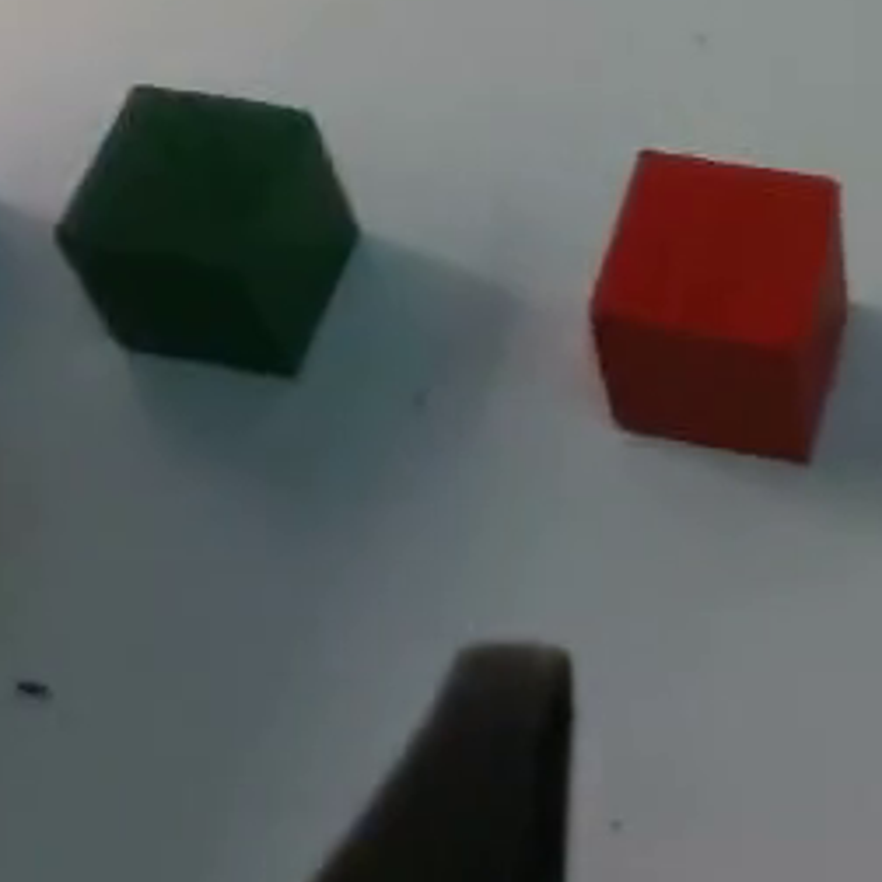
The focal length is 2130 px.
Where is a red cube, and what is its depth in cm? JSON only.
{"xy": [715, 309], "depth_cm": 47.9}
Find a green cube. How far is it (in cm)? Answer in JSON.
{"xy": [211, 236], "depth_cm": 50.7}
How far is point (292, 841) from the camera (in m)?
0.468
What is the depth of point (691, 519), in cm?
50.5
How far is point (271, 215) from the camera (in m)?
0.514
